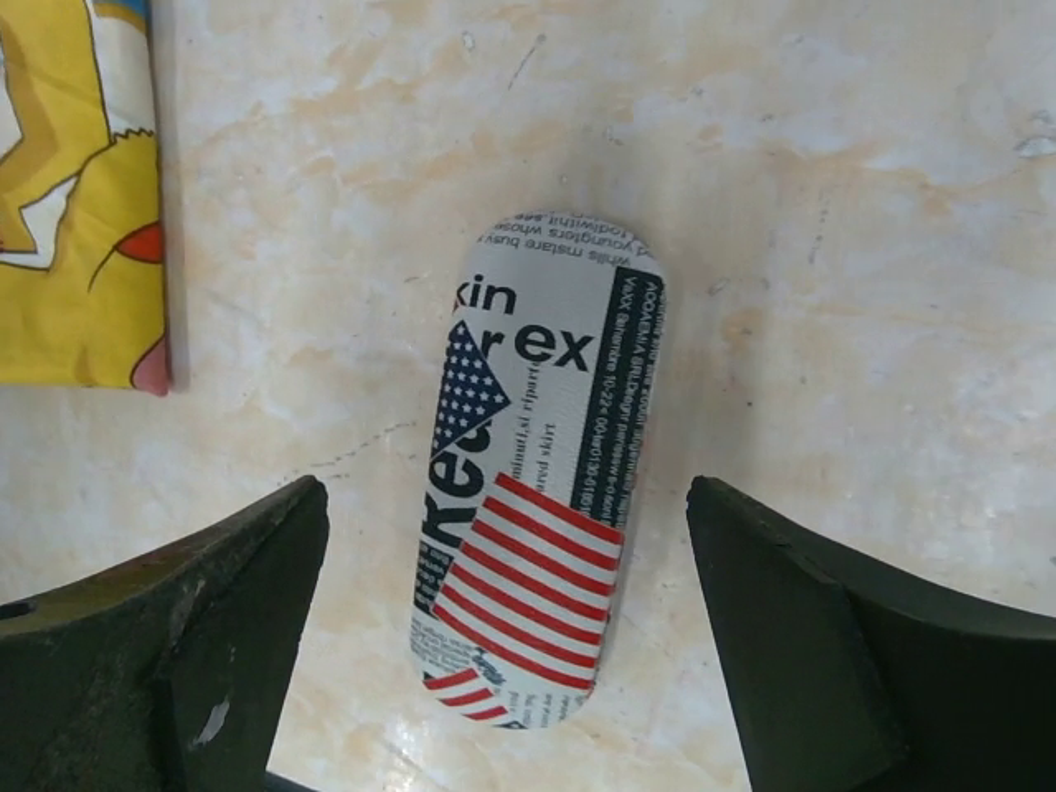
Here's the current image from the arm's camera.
Ignore everything else; how wide is the flag-print case?
A) 11.0 cm
B) 1.7 cm
C) 3.2 cm
D) 5.9 cm
D) 5.9 cm
What is the true length of the flag-print case, not its size in pixels?
A) 15.6 cm
B) 8.4 cm
A) 15.6 cm
